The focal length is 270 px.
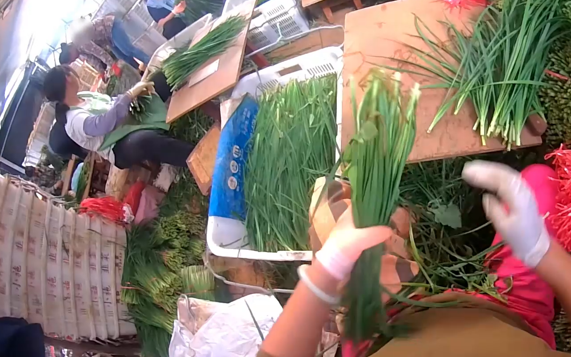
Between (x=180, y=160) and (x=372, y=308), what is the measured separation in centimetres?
120.6

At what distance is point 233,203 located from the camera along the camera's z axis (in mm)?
948

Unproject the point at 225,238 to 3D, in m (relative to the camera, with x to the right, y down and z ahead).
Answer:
(-0.202, 0.192, 0.867)

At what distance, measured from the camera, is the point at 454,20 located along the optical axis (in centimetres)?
57.3

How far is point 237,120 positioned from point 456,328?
0.949 m

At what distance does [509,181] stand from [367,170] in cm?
19.0

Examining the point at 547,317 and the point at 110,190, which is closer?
the point at 547,317

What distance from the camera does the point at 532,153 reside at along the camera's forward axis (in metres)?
0.483

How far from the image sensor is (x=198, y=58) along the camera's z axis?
44.37 inches

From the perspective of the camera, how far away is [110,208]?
1.246 meters

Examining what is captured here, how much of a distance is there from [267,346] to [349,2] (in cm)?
162.6

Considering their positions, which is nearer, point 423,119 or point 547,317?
point 547,317

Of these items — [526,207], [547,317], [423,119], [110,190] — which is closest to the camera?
[526,207]

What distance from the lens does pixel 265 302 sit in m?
0.696

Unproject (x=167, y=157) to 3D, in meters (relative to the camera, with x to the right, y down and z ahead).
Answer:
(-0.616, -0.107, 1.322)

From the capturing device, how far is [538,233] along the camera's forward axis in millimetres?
225

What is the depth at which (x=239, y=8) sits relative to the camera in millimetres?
1215

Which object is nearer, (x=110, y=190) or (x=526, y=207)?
(x=526, y=207)

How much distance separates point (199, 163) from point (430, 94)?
38.21 inches

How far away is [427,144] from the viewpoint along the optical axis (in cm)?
51.4

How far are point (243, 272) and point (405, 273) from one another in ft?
2.595

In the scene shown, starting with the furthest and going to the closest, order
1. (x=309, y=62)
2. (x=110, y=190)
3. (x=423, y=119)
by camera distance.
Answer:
(x=110, y=190), (x=309, y=62), (x=423, y=119)

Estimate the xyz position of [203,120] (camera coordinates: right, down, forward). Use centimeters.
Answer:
(-44.0, -29.8, 137.4)
